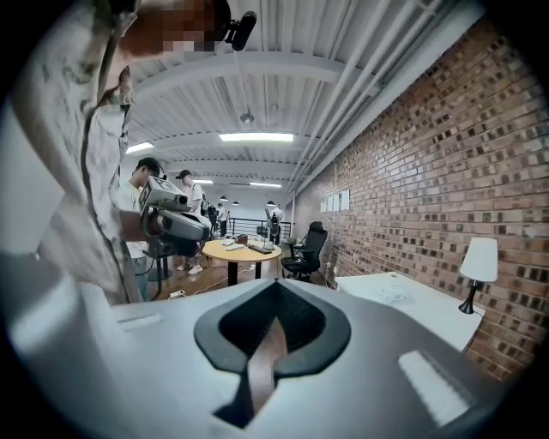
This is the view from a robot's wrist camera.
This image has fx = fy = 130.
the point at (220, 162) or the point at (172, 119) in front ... the point at (172, 119)
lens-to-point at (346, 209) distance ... 1.81m
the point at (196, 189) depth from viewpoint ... 1.80m
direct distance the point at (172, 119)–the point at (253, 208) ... 3.87m
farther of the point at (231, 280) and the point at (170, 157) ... the point at (170, 157)
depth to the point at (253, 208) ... 5.11m
